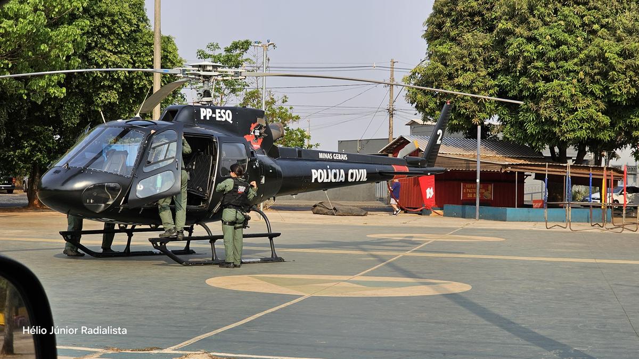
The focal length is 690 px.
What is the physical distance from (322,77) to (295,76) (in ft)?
1.72

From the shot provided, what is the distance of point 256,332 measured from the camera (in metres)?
7.19

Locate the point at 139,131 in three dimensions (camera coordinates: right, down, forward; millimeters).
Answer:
(-3277, -881, 12562)

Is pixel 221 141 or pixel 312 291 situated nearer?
pixel 312 291

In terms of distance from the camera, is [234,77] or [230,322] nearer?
[230,322]

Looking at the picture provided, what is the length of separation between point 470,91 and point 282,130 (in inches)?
871

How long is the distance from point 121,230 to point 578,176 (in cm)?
2622

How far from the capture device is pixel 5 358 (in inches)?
92.2

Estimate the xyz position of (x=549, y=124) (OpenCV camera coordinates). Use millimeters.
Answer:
(11087, -2672, 33344)

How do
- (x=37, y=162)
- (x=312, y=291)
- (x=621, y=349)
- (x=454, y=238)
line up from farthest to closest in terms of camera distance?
(x=37, y=162) > (x=454, y=238) > (x=312, y=291) > (x=621, y=349)

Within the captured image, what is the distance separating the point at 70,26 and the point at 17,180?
178ft

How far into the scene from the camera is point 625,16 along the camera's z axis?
1346 inches

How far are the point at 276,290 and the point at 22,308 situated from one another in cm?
790

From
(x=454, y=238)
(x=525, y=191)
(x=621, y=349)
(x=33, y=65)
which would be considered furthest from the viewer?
(x=525, y=191)

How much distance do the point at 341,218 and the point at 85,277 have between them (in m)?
21.6

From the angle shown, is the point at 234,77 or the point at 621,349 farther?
the point at 234,77

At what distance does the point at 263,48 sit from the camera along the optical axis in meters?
41.3

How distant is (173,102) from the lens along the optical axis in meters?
36.6

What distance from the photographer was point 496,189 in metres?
39.3

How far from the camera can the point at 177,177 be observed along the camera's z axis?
1244 centimetres

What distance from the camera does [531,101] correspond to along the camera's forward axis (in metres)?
34.3

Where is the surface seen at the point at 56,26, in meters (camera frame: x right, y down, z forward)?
(-11.00, -6.38, 28.86)

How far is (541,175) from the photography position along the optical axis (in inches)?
1505
